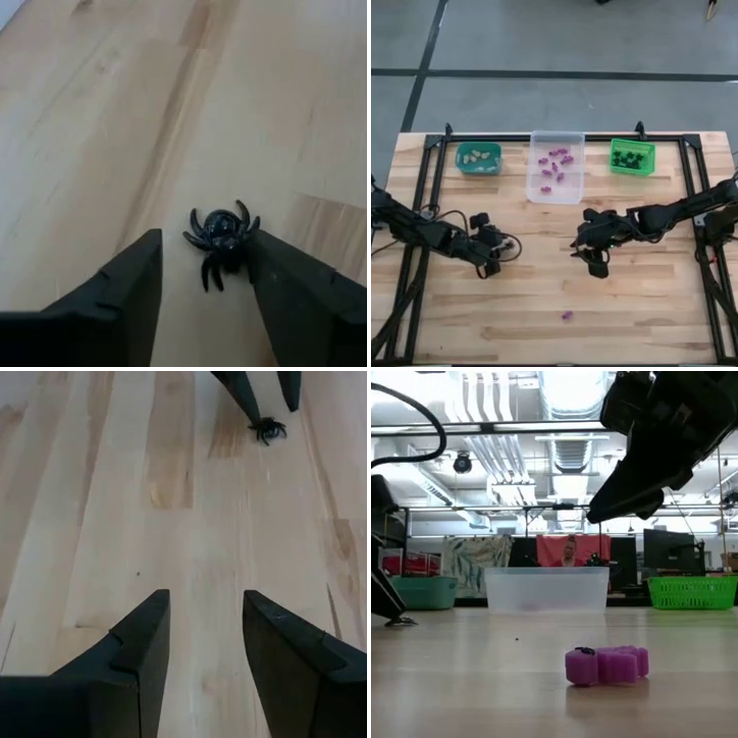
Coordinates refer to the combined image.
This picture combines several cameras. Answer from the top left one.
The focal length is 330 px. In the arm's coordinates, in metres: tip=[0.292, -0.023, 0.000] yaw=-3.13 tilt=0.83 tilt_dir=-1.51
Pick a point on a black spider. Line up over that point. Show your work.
Black spider: pixel (220, 237)
Where the gripper would land: (207, 250)
Gap right in the image ≈ 0.005 m
Gap up in the image ≈ 0.005 m
Image right, in the arm's axes = (cos(yaw), sin(yaw)) = (cos(-3.13), sin(-3.13)) = (-1.000, -0.012)
Image up, in the arm's axes = (-sin(yaw), cos(yaw)) = (0.012, -1.000)
Move = gap right × image right + gap up × image up = 0.005 × (-1.000, -0.012) + 0.005 × (0.012, -1.000) = (-0.005, -0.005) m
Target = tip + move = (0.292, -0.023) + (-0.005, -0.005) = (0.287, -0.028) m
Distance to move = √((-0.005)² + (-0.005)²) = 0.007 m
Lined up to begin with (within 0.02 m)? 0.007 < 0.02, so yes
